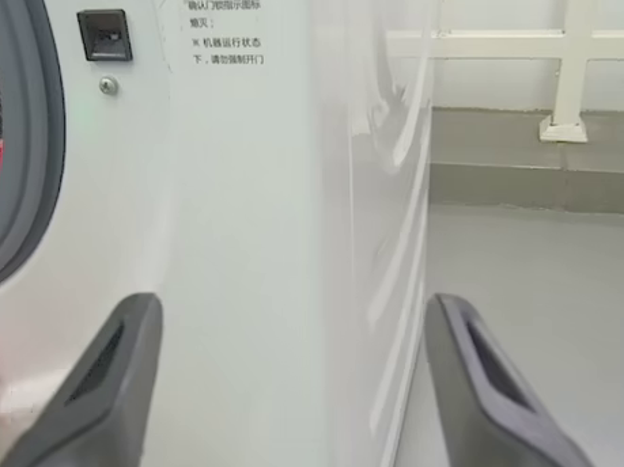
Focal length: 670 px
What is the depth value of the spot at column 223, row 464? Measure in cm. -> Roughly 37.5 cm.
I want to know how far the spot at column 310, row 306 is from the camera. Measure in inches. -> Roughly 11.8 in.
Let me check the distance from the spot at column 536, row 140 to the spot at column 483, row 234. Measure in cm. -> approx 17.7 cm
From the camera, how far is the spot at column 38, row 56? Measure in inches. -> Somewhere near 11.3 in.
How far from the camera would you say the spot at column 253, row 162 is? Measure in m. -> 0.268 m.
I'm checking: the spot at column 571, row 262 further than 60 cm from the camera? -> yes
